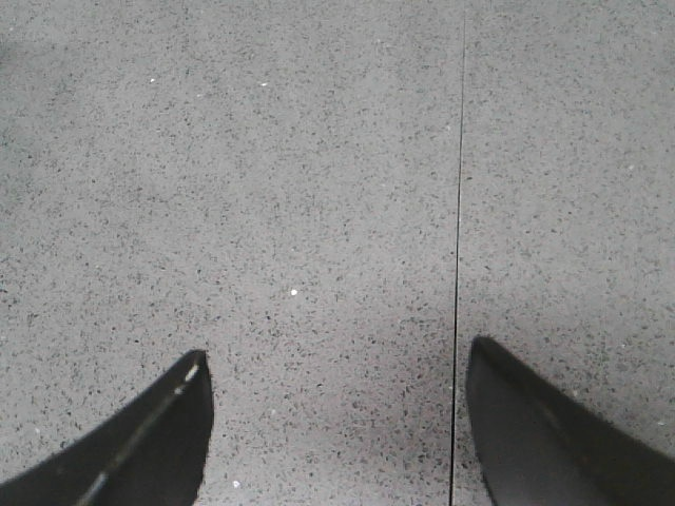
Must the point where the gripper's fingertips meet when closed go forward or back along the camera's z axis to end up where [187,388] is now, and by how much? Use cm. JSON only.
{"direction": "back", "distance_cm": 2.1}

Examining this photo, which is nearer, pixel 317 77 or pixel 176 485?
pixel 176 485

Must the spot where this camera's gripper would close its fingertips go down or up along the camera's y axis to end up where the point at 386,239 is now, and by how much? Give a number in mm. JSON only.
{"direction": "up", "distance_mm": 33}

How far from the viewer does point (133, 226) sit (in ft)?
1.246

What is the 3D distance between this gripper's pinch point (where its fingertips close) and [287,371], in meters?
0.216

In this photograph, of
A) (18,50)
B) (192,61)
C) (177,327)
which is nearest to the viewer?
(177,327)

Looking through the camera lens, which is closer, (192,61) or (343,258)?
(343,258)

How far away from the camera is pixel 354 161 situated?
37.9 centimetres

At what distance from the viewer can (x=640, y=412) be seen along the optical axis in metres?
0.292

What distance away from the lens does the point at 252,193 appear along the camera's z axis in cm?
37.9

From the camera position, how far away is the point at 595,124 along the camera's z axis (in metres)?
0.368

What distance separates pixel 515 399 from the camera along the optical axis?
0.088 metres

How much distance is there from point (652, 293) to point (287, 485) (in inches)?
9.64

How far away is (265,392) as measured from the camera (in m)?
0.320

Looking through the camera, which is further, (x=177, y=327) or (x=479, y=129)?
(x=479, y=129)

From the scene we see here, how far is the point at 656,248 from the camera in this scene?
1.075 ft

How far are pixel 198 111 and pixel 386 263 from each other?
0.650 ft

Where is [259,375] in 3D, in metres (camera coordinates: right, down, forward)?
(-0.046, 0.084, 0.325)

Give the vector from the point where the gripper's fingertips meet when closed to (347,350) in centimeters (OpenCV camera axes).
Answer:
(0.5, 3.7, 20.8)

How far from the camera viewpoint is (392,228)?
35.4 cm

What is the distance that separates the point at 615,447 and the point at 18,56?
0.540 meters

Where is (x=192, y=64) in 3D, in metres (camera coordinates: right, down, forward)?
(-0.118, -0.147, 0.436)

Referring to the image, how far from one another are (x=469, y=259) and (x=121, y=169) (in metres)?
0.268

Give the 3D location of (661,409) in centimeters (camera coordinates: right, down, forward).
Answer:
(18.2, 9.4, 29.1)

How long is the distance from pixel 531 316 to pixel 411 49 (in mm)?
228

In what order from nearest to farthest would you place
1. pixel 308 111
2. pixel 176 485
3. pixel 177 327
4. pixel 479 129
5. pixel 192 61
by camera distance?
pixel 176 485
pixel 177 327
pixel 479 129
pixel 308 111
pixel 192 61
